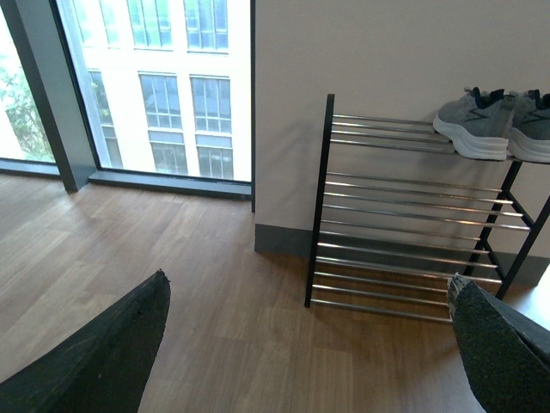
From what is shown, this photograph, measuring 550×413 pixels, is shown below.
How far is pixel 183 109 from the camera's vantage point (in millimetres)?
1456

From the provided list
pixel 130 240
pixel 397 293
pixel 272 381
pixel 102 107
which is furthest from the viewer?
pixel 102 107

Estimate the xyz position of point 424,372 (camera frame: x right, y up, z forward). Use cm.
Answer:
(32.9, -35.4, 75.0)

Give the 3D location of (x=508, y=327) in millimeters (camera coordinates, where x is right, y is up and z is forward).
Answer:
(52, -26, 75)

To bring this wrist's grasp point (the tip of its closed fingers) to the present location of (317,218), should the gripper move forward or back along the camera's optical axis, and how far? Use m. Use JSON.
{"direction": "forward", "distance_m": 0.720}

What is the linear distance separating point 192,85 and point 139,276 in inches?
31.41

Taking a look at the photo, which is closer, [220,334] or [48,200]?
[220,334]

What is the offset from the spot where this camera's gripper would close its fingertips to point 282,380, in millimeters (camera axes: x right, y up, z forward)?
(8, -345, 638)

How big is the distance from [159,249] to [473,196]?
936 mm

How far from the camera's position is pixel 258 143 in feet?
2.922

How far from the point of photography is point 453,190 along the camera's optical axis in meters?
0.885

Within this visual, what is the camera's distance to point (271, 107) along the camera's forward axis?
832mm

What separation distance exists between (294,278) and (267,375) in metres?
0.307

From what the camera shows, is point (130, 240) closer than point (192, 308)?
No

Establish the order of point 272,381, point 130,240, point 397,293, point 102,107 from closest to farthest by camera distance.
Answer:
point 272,381
point 397,293
point 130,240
point 102,107

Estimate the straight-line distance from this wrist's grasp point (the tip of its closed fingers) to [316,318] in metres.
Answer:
0.815

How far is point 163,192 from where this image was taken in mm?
1464

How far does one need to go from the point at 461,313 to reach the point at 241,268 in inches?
38.33

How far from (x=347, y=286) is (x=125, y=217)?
0.853 metres

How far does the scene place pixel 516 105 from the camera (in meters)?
0.561

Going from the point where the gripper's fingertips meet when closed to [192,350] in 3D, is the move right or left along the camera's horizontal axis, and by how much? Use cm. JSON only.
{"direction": "left", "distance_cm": 20.2}

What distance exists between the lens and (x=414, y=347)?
0.800 meters

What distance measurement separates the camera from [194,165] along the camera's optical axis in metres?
1.576

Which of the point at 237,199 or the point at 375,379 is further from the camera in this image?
the point at 237,199

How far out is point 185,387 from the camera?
72.8cm

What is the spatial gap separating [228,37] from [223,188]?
0.589 meters

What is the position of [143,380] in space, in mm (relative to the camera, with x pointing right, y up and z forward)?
(-33, -43, 86)
